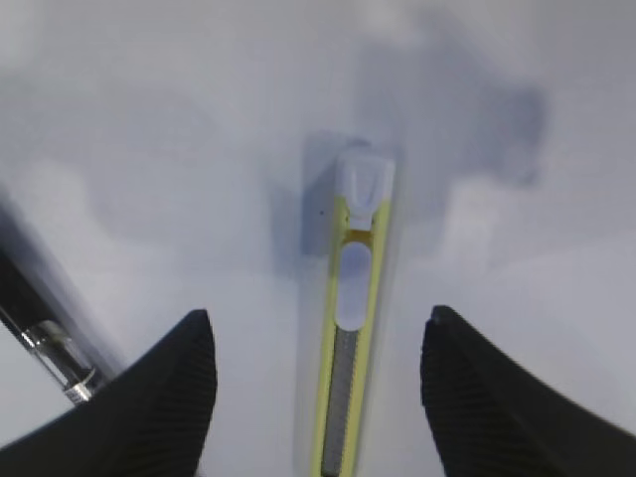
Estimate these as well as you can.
**Which way should you move, and how far in each direction, so you point directly at the pen at pixel (40, 338)?
(A) left: 0.08 m, up: 0.02 m
(B) left: 0.08 m, down: 0.02 m
(C) right: 0.08 m, down: 0.02 m
(D) right: 0.08 m, up: 0.02 m**
B

